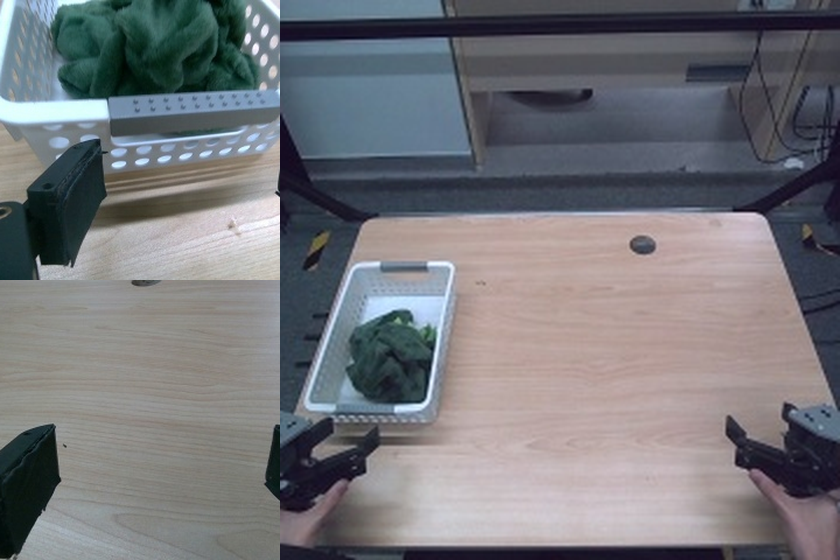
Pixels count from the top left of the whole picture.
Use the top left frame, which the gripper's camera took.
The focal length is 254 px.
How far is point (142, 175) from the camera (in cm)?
17.0
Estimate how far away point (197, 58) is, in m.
0.159
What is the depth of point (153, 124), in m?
0.107
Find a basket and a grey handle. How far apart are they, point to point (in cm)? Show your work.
Basket: at (23, 110), depth ≈ 9.4 cm
Grey handle: at (196, 110), depth ≈ 10.8 cm
Gap across the image ≈ 6.6 cm
Depth gap = 10.8 - 9.4 = 1.4 cm
Distance = √(gap across the image² + depth gap²) = √(6.6² + 1.4²) = 6.7 cm
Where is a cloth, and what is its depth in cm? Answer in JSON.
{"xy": [152, 47], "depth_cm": 13.2}
